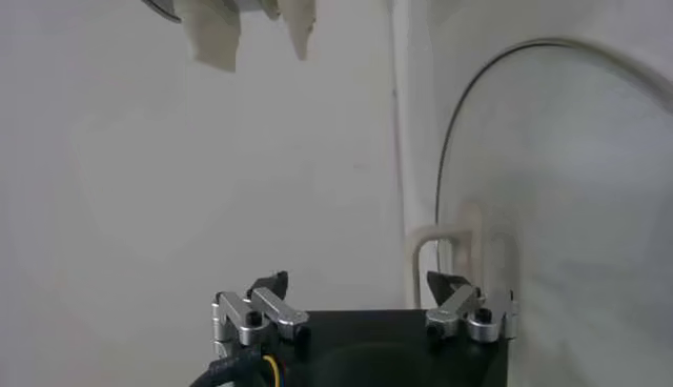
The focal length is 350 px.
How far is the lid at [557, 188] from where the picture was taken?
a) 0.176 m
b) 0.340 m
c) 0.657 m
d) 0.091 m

a)

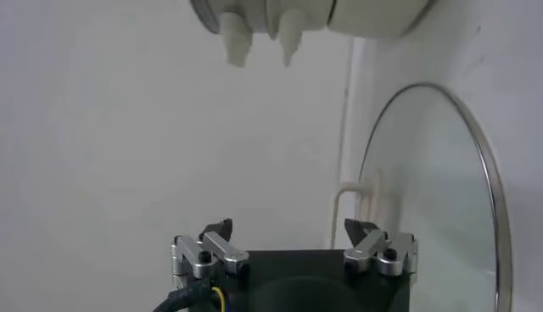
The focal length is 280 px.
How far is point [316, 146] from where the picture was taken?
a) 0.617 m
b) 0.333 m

a)

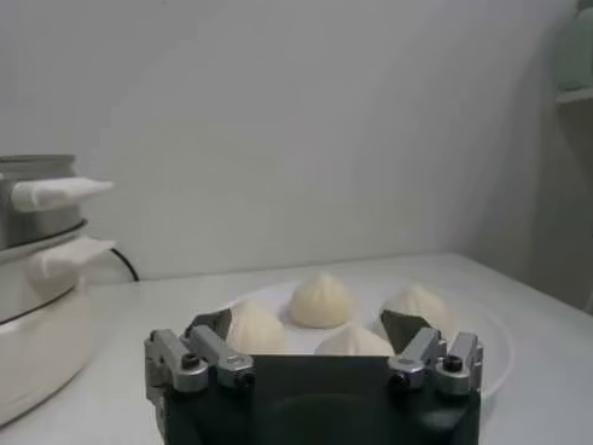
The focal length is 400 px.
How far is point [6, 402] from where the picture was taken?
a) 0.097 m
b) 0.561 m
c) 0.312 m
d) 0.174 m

c)

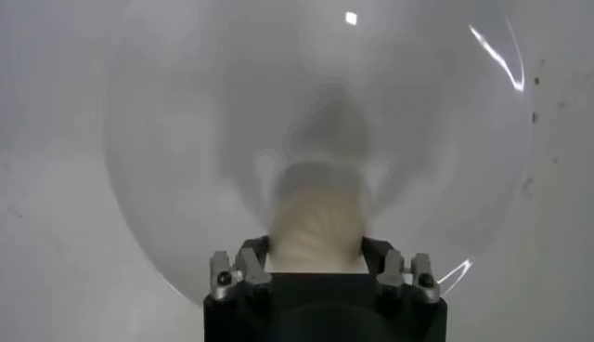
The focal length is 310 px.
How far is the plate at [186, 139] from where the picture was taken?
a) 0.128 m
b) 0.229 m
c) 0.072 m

b)

